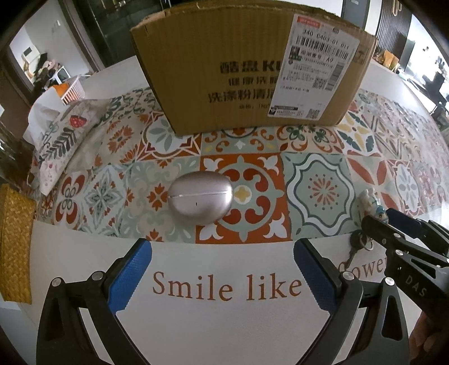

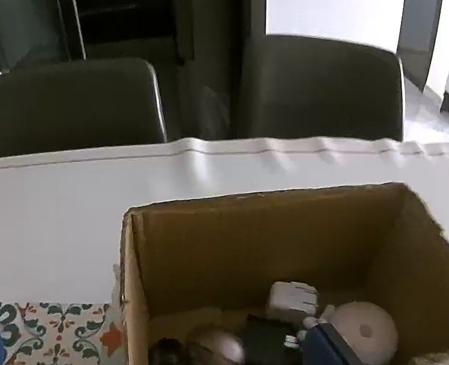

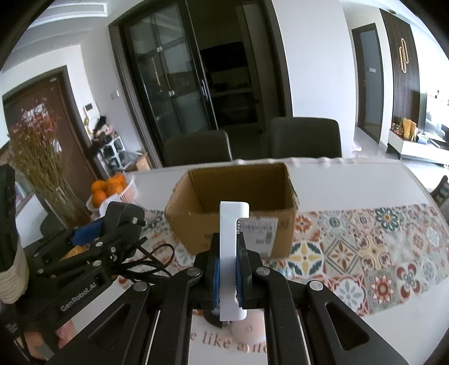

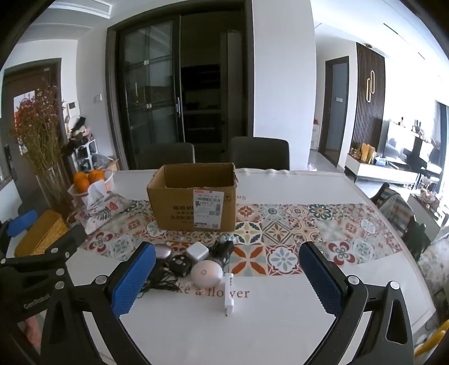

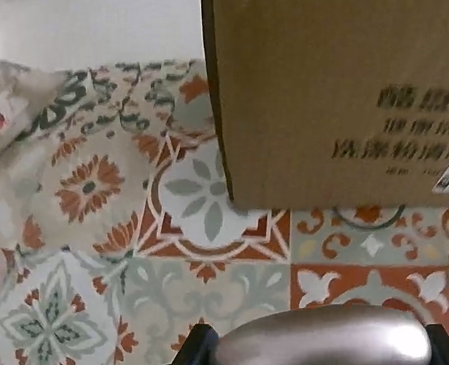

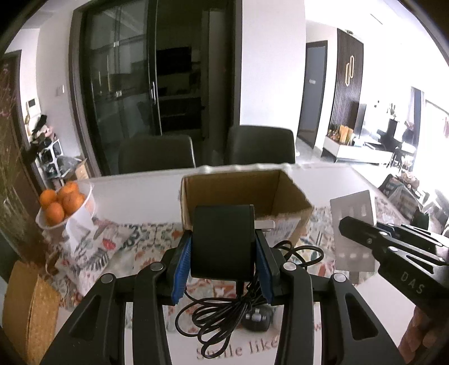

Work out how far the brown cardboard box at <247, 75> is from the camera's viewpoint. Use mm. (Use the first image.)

135mm.

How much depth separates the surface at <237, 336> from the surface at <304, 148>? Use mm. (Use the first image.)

68mm.

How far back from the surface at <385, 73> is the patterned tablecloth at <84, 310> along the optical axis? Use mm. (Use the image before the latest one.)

66mm.

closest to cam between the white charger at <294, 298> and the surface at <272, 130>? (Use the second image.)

The white charger at <294, 298>.

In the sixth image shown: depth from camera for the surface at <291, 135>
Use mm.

870mm.

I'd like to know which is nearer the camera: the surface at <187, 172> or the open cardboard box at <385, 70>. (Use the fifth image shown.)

The open cardboard box at <385, 70>.

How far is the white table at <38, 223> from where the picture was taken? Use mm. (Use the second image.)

446mm.

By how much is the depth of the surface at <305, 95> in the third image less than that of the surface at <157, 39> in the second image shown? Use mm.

1893mm.

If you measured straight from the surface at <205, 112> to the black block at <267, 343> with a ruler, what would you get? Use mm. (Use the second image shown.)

1543mm.

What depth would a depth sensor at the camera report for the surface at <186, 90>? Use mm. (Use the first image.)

148mm.

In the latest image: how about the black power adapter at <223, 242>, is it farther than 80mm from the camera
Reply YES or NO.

YES.

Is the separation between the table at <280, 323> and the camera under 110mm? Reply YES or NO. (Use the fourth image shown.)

NO.

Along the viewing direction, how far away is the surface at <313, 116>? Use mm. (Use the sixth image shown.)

3132mm.

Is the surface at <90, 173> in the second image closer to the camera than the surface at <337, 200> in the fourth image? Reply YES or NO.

YES.

